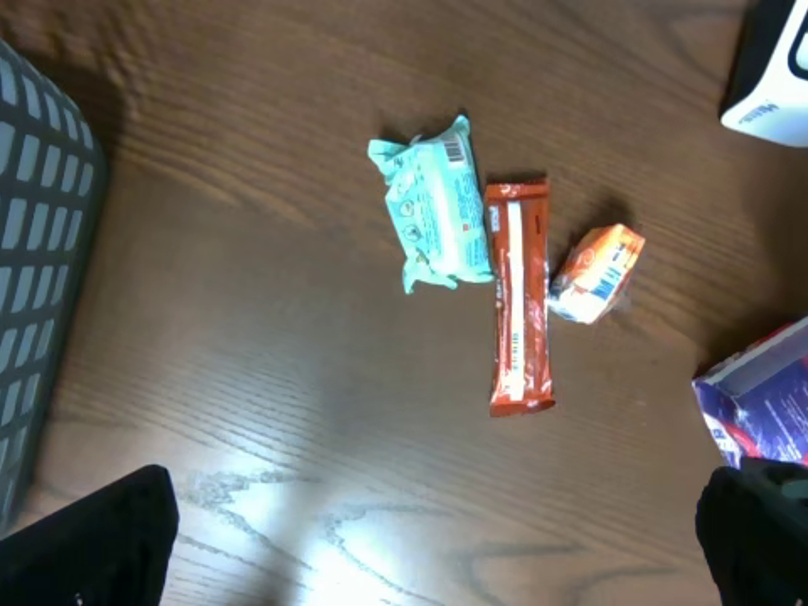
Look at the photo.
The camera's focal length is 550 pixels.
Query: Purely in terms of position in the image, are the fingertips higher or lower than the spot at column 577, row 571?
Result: higher
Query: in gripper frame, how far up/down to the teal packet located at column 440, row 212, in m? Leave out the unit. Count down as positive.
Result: 0.041
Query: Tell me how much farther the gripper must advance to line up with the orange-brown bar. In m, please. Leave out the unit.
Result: 0.305
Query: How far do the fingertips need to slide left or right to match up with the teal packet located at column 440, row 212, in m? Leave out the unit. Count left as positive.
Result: -0.004
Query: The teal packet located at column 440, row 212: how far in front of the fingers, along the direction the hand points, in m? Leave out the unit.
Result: 0.306
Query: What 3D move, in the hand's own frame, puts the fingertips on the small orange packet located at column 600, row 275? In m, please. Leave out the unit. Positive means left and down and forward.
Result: [-0.118, 0.081, 0.288]
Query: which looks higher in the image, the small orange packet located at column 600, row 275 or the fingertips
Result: the small orange packet located at column 600, row 275
